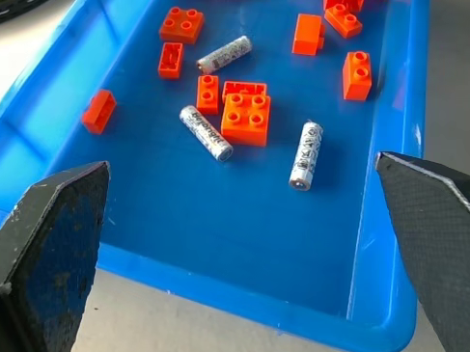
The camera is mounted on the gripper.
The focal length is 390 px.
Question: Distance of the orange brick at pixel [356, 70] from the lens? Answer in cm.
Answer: Roughly 25.6 centimetres from the viewpoint.

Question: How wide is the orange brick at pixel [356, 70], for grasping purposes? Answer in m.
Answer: 0.018 metres wide.

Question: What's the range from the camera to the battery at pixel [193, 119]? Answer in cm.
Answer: 26.2 centimetres from the camera.

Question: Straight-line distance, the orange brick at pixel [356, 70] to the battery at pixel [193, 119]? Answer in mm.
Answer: Straight line: 114 millimetres.

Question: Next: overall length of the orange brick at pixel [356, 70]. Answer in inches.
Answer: Around 1.3 inches long.

